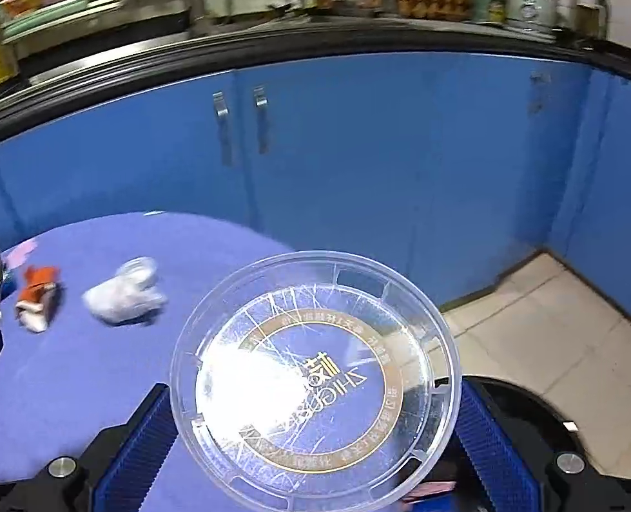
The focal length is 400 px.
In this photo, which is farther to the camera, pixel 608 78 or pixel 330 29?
pixel 608 78

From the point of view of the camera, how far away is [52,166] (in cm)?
45.2

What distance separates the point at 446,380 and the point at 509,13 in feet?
4.93

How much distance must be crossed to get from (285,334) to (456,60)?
2.442 ft

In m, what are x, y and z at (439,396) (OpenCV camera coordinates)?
(0.038, 0.043, 0.111)

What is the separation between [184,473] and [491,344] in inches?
39.64

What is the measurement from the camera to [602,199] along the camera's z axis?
1031 mm

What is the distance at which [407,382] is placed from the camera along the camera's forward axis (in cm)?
11.5

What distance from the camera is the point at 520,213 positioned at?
1073 millimetres

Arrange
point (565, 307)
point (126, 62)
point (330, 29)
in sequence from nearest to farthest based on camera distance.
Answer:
point (126, 62) → point (330, 29) → point (565, 307)

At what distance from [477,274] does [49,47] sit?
1346mm

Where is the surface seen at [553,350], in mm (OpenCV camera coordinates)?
(697, 268, 984)

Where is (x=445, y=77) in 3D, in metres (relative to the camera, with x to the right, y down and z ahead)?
(0.254, -0.353, 0.692)

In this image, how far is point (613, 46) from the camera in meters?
1.12

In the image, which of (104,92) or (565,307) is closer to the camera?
(104,92)

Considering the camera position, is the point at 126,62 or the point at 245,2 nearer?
the point at 126,62

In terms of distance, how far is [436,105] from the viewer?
2.365 feet

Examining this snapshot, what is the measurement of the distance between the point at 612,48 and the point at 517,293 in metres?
1.15

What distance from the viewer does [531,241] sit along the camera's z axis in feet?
4.01

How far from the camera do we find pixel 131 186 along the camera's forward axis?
1.731 ft

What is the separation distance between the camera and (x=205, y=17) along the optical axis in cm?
75.8

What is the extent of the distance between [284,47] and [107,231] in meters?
0.36

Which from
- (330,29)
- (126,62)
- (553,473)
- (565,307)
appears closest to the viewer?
(553,473)
